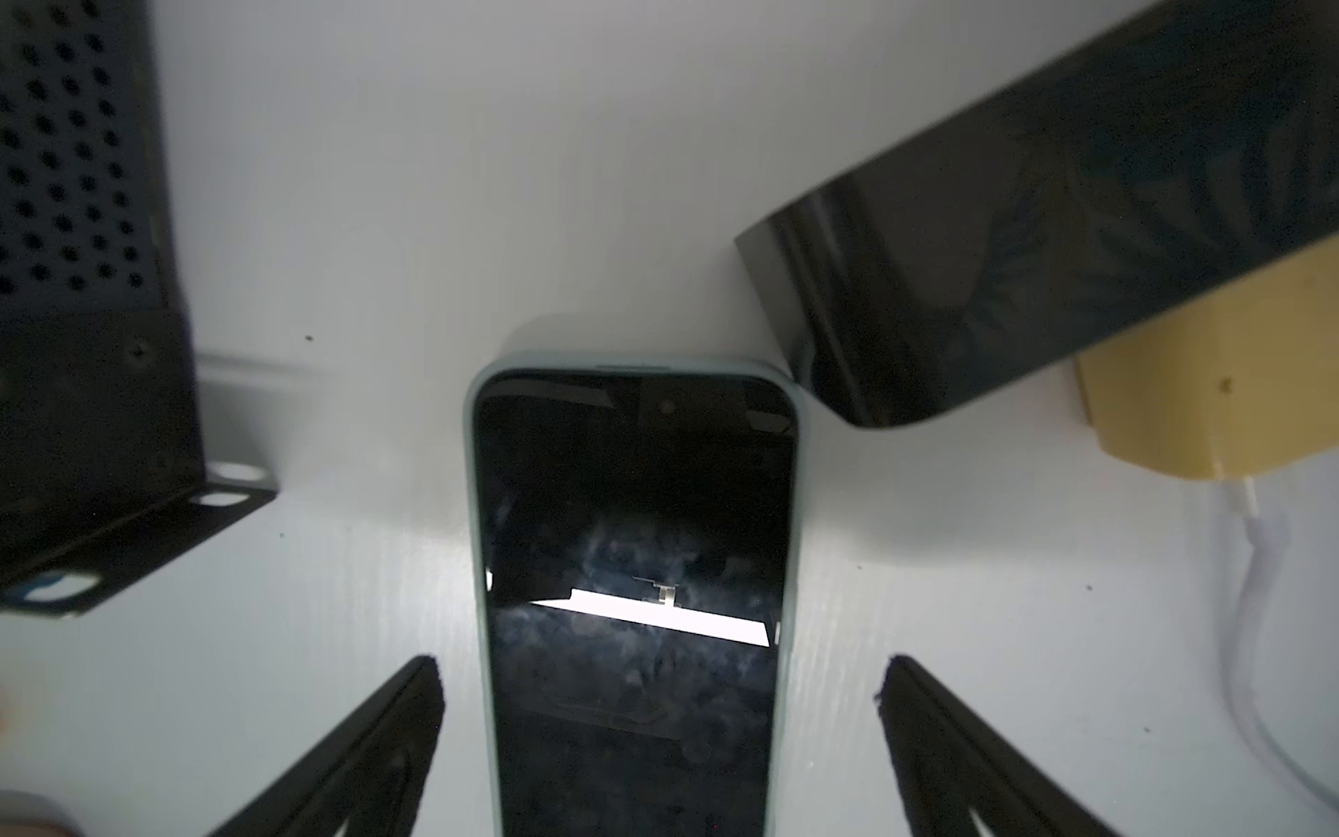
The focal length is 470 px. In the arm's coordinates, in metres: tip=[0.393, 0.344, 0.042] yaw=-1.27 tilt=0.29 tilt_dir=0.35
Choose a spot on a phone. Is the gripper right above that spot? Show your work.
Phone: pixel (637, 552)
Going straight down, the gripper lands at: (662, 632)
Gap right in the picture: about -0.007 m
Gap up in the picture: about 0.019 m
Picture right, in the arm's axes = (cos(yaw), sin(yaw)) = (cos(-1.27), sin(-1.27)) = (0.296, -0.955)
Picture up, in the arm's axes = (-sin(yaw), cos(yaw)) = (0.955, 0.296)
Move = gap right * picture right + gap up * picture up = -0.007 * (0.296, -0.955) + 0.019 * (0.955, 0.296) = (0.016, 0.012) m
New position = tip + move = (0.393, 0.344) + (0.016, 0.012) = (0.409, 0.356) m
Distance to move = sqrt(0.016^2 + 0.012^2) = 0.02000 m
Lined up (within 0.02 m)? 0.02000 >= 0.02, so no
